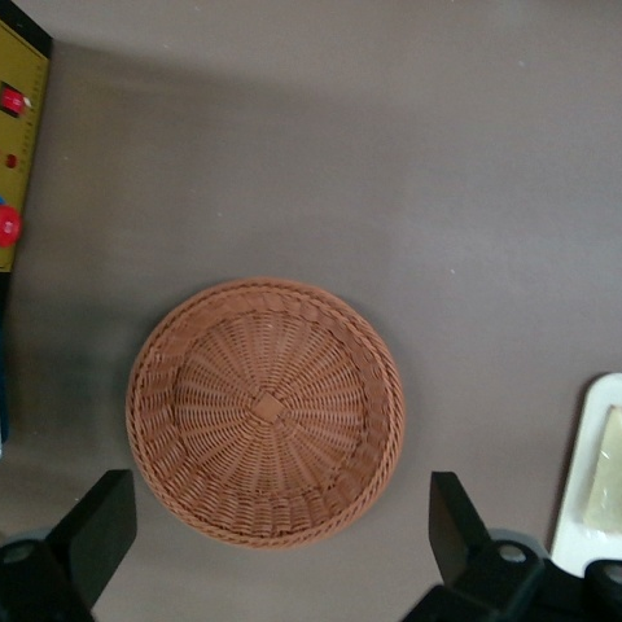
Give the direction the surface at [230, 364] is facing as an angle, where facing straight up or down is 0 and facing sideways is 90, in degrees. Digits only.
6
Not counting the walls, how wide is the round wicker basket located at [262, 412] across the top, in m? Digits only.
0.270
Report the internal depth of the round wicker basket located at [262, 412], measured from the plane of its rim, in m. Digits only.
0.041
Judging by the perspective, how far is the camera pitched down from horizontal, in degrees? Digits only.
85
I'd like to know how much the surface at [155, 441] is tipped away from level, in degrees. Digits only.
55
